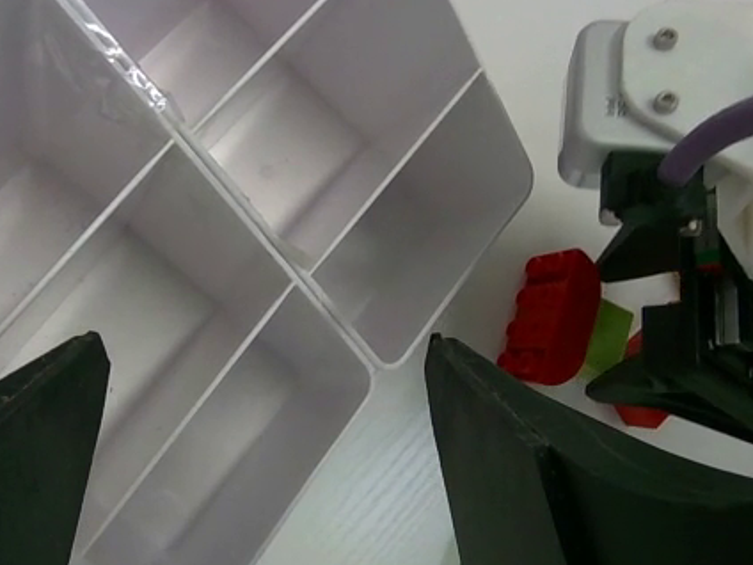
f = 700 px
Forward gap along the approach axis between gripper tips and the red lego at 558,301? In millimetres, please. 101 millimetres
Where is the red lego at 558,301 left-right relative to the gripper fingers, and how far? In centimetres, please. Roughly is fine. Right: 12 centimetres
